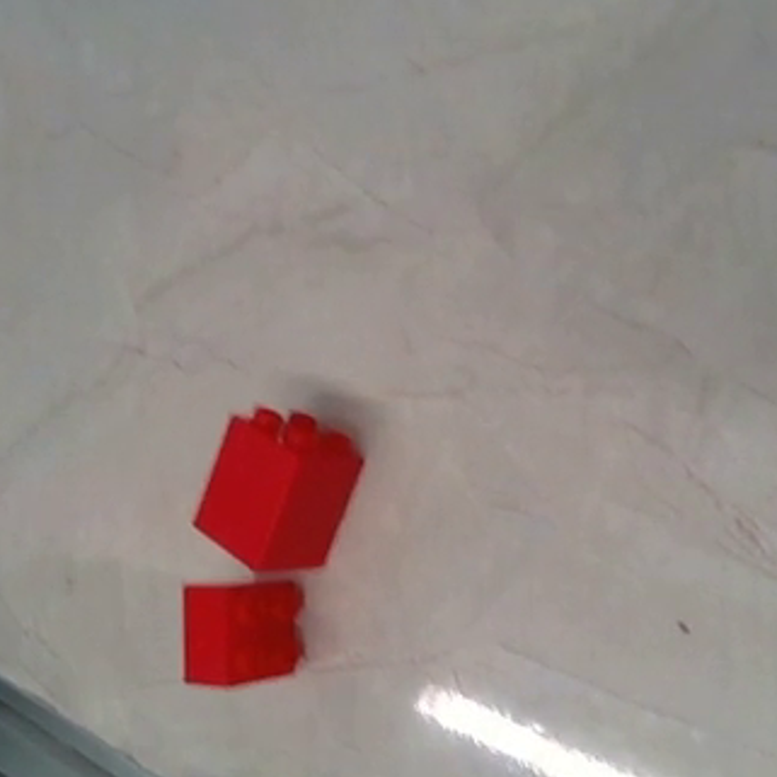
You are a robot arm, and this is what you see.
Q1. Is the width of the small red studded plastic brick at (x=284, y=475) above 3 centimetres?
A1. Yes

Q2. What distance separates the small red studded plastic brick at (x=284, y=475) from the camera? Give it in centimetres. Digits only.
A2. 27.5

